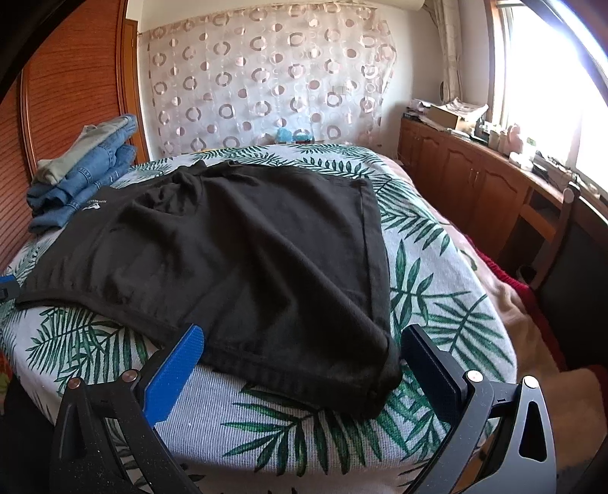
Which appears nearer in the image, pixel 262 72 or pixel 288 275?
pixel 288 275

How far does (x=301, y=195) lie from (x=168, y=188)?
188 mm

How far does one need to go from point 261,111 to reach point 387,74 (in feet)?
3.804

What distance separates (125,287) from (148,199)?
0.155 m

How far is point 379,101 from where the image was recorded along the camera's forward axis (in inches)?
65.95

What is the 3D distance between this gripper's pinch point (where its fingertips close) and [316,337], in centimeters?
1.8

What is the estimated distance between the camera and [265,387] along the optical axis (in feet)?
0.394

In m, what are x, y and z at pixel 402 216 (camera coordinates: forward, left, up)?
(0.254, -0.115, 0.053)

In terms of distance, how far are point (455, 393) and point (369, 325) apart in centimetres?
7.3

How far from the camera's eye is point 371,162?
0.401 metres

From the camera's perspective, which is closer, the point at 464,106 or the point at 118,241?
the point at 118,241

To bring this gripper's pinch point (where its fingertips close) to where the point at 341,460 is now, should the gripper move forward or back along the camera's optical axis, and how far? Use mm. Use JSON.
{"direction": "back", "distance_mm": 44}

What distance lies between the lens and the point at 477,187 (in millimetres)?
1067

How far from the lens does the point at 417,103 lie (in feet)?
5.070

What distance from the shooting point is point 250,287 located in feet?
0.564

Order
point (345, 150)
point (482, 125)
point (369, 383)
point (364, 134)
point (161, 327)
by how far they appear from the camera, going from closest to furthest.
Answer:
point (369, 383)
point (161, 327)
point (345, 150)
point (482, 125)
point (364, 134)

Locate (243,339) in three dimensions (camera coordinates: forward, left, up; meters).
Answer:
(0.141, 0.036, -0.048)

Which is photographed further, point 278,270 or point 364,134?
point 364,134

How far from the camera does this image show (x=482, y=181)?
1.019m

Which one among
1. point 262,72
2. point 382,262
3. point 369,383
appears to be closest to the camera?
point 369,383

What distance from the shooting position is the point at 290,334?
0.144m

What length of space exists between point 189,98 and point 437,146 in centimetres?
207.1

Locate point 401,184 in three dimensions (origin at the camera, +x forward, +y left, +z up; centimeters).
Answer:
(32.1, -14.6, 11.4)

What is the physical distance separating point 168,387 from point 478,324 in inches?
7.79

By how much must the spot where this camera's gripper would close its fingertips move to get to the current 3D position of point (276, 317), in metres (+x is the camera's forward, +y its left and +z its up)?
(0.023, 0.018, 0.001)

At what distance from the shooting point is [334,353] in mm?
134

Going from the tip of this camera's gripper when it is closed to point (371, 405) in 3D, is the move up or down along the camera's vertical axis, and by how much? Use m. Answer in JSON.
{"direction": "down", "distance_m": 0.038}
